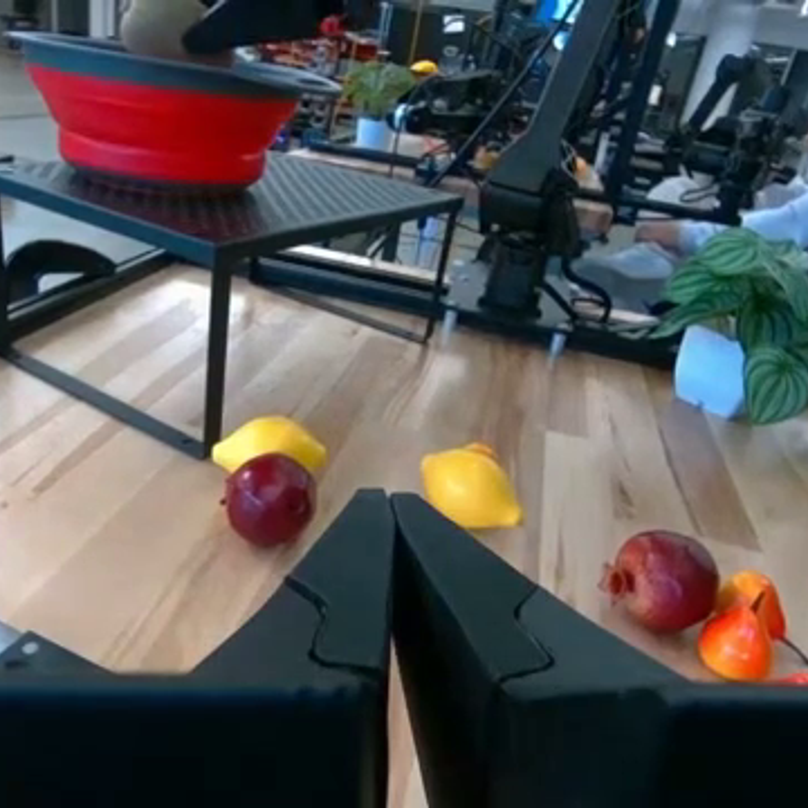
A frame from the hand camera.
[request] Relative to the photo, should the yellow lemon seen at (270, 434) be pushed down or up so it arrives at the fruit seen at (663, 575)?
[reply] down
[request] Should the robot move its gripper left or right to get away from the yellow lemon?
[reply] right
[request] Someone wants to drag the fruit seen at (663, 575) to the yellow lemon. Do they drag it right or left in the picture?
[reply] left
